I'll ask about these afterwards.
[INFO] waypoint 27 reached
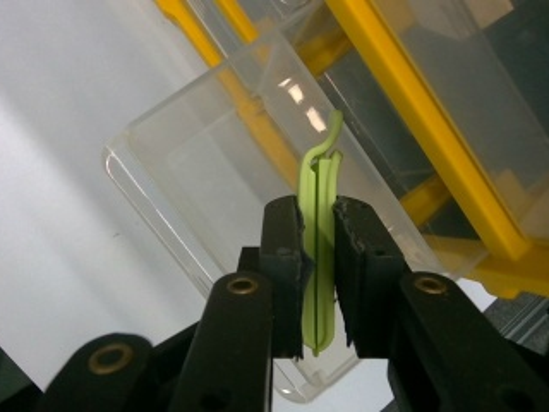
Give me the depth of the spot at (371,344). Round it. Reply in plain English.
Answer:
I'd estimate 8 cm.
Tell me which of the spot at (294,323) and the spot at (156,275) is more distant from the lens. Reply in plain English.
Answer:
The spot at (156,275) is further away.
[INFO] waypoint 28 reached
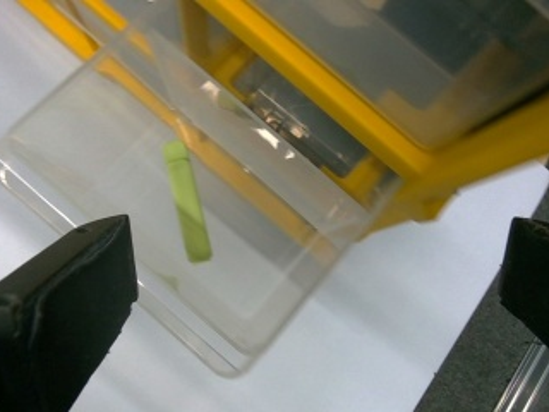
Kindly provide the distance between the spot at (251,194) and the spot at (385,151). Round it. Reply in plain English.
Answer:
Looks like 21 cm.
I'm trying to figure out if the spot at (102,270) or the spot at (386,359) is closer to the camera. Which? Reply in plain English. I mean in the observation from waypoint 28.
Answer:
The spot at (102,270) is closest.
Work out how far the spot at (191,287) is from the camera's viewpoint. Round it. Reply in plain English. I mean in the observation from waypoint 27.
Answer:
Around 32 cm.
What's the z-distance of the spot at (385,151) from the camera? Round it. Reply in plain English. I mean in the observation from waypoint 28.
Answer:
The camera is 14 cm from the spot at (385,151).
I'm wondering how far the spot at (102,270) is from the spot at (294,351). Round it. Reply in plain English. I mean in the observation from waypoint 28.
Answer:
They're about 27 cm apart.
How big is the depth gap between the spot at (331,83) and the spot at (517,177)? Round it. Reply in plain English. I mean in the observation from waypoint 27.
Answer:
20 cm, approximately.
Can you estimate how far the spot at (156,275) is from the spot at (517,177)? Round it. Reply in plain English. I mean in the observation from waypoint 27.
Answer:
Approximately 27 cm.
